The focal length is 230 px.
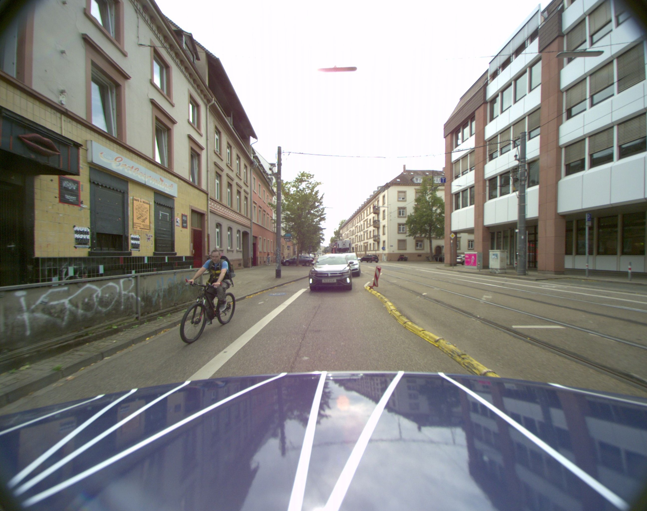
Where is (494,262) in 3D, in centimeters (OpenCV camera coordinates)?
(1226, 32, 1644)

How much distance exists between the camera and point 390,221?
145 feet

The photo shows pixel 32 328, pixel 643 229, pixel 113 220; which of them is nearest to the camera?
pixel 32 328

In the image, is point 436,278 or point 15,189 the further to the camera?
point 436,278

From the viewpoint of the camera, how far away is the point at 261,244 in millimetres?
29011

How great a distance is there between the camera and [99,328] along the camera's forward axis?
3943 mm

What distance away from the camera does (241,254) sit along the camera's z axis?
21.0m

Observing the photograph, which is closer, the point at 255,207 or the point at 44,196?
the point at 44,196

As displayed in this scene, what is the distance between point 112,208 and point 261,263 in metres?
21.4

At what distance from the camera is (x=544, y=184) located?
1464 cm

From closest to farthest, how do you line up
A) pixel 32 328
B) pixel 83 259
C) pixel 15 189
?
pixel 32 328, pixel 15 189, pixel 83 259

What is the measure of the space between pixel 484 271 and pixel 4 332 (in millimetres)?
23240

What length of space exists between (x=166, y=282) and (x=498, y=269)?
63.0 feet

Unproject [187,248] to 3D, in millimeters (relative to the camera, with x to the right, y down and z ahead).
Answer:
(-7303, -526, 12121)

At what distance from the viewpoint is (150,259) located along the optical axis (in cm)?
917

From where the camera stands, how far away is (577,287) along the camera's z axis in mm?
10919

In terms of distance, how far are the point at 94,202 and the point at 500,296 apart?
14134 mm

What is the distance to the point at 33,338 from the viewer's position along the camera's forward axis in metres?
3.06

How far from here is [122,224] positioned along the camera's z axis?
7975 mm

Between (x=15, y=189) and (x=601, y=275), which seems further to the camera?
(x=601, y=275)

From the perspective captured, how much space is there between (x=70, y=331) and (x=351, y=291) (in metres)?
7.76

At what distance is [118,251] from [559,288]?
739 inches

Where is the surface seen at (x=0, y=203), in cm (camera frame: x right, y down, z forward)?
(-716, -120, 501)
